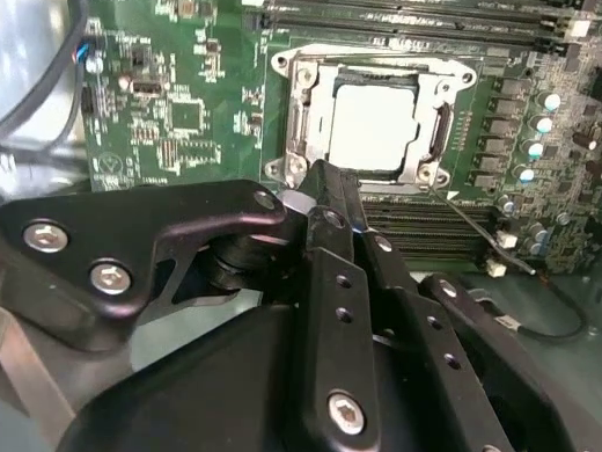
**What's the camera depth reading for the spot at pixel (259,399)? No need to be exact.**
3 inches

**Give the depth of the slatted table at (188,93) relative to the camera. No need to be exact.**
No slatted table in this image

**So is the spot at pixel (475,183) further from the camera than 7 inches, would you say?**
Yes

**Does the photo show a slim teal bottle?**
No

